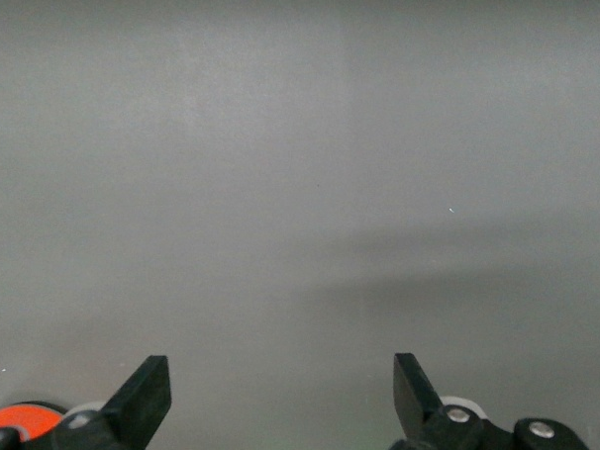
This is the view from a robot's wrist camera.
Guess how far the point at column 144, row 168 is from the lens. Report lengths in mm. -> approx. 530 millimetres
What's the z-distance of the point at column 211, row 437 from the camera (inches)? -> approx. 24.3 inches
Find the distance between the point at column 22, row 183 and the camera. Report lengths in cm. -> approx. 53.5 centimetres
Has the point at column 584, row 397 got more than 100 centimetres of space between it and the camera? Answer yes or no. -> no
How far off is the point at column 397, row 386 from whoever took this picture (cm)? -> approx. 14.6 centimetres
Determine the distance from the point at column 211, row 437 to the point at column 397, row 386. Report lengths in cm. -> approx. 58.1 centimetres
